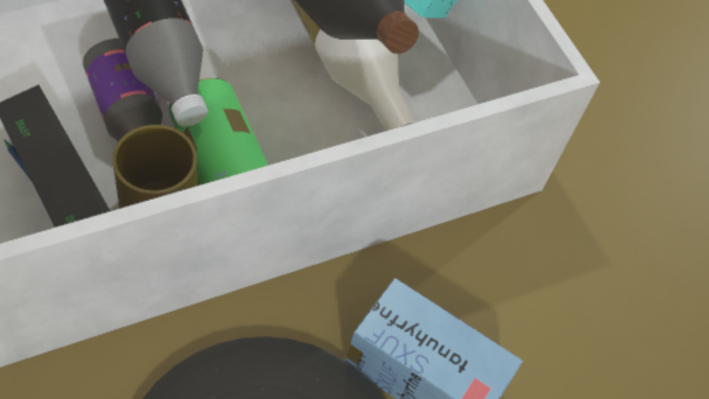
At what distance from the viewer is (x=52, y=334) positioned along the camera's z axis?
804mm

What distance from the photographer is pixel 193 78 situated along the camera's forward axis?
34.56 inches

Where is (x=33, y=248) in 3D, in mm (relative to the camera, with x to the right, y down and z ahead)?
(-229, 35, 689)

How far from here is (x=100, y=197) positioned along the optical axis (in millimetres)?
815

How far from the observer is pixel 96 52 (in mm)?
937

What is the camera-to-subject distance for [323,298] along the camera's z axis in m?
0.888

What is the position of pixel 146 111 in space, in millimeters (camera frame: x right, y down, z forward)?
(-195, -83, 910)

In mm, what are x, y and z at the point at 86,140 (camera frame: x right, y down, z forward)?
(-261, -58, 943)

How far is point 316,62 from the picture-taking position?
1.032 metres

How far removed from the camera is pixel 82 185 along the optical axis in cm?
82.7

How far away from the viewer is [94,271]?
749 millimetres

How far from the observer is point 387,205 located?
86.7 centimetres
